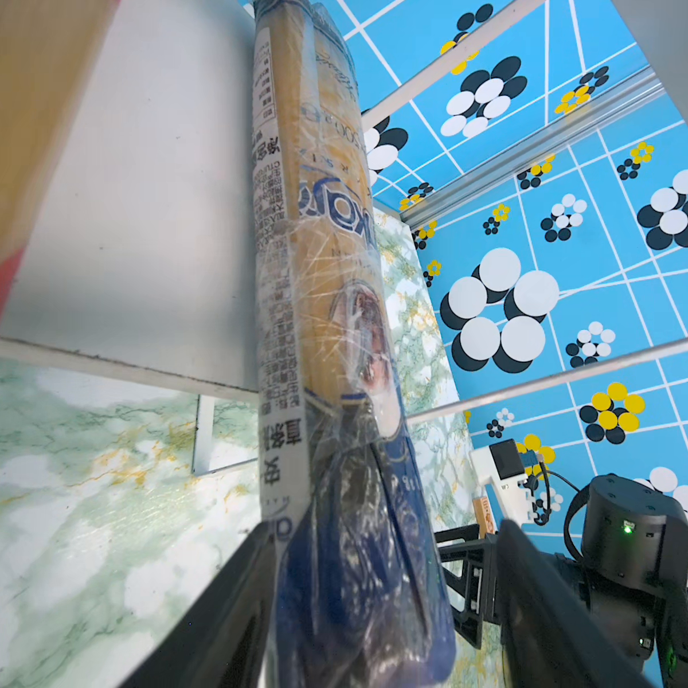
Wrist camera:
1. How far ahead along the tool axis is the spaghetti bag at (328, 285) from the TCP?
~6.4 cm
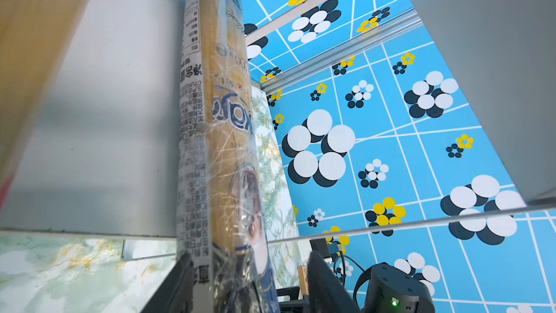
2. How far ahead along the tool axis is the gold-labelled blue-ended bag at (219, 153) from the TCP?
~4.2 cm
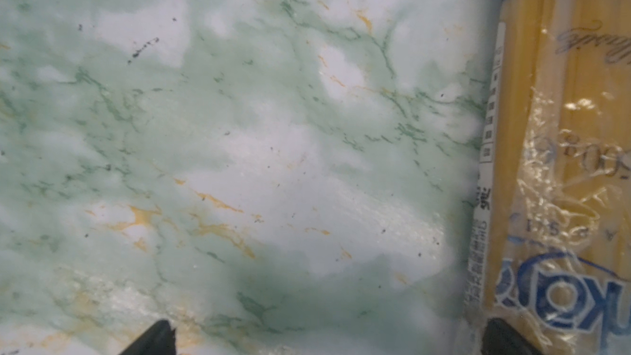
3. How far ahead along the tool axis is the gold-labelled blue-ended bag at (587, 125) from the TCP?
~3.6 cm
